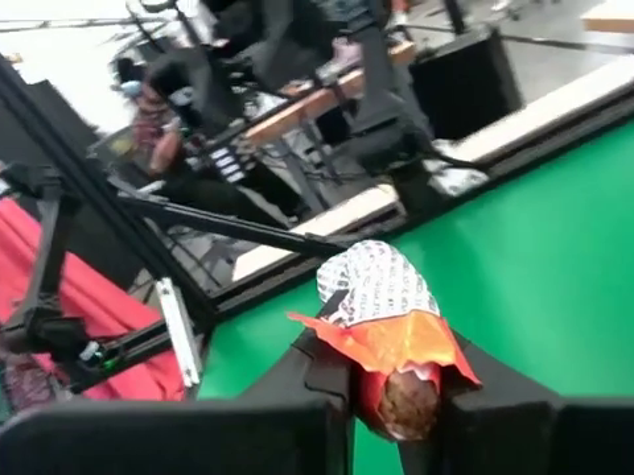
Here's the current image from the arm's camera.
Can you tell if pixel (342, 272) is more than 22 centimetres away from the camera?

No.

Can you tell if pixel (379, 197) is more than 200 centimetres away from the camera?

No.

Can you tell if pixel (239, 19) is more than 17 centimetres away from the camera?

Yes.

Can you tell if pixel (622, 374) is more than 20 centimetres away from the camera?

Yes.

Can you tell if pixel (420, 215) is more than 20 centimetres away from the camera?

Yes.

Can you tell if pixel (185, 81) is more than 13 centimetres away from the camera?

Yes.

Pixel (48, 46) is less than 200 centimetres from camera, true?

No.

